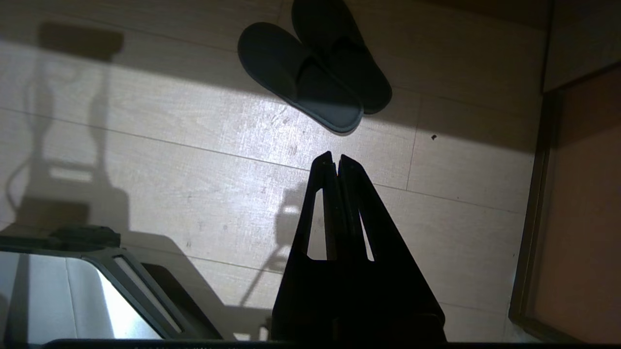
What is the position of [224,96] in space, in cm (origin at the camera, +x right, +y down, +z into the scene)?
(-16.7, -14.8, 59.0)

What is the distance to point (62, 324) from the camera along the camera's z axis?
1.048ft

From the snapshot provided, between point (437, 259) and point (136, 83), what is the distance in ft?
2.161

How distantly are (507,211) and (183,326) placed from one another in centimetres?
60.1

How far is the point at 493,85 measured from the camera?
2.062 feet

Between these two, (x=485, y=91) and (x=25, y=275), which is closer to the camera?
(x=25, y=275)

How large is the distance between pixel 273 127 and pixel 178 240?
27.1cm

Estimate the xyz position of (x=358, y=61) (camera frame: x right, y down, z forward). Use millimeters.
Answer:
(85, -213, 585)

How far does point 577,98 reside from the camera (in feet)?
1.857

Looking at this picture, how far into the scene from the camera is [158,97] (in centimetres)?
58.1

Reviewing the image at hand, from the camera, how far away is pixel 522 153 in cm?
62.4

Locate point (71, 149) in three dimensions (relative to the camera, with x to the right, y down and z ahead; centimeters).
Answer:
(-44.0, -4.7, 56.2)

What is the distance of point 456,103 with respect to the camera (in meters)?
0.620

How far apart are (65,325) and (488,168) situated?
2.277ft

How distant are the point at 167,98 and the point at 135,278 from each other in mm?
349

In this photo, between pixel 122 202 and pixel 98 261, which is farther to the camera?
pixel 122 202

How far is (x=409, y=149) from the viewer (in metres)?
0.609

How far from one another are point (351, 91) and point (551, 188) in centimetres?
42.0

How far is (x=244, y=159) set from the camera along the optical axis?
23.02 inches

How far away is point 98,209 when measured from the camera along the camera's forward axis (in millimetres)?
559

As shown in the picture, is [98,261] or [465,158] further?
[465,158]
